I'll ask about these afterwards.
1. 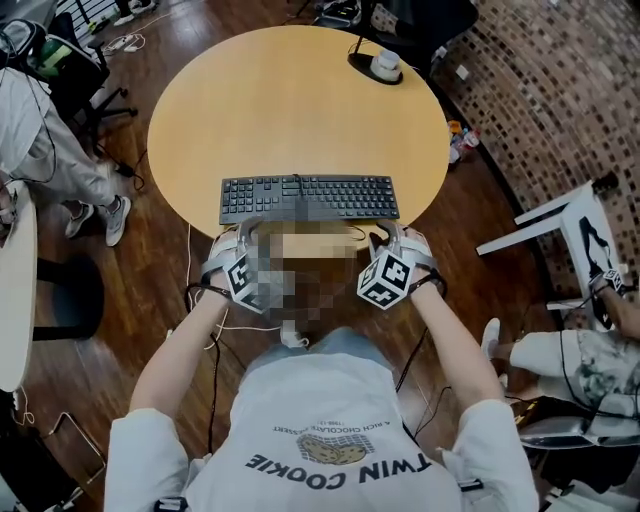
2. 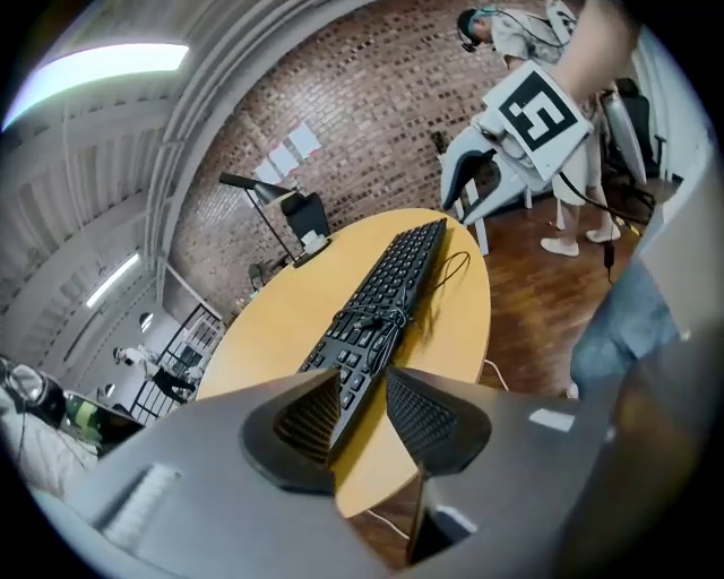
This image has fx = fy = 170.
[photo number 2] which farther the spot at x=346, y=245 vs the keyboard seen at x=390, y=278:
the spot at x=346, y=245
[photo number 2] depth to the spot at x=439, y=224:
309 millimeters
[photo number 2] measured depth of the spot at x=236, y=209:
1888 millimeters
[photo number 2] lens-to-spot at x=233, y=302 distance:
3373 millimeters
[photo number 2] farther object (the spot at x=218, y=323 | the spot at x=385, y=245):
the spot at x=218, y=323
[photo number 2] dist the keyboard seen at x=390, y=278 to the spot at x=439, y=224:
160 millimeters
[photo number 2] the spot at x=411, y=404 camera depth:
76 millimeters
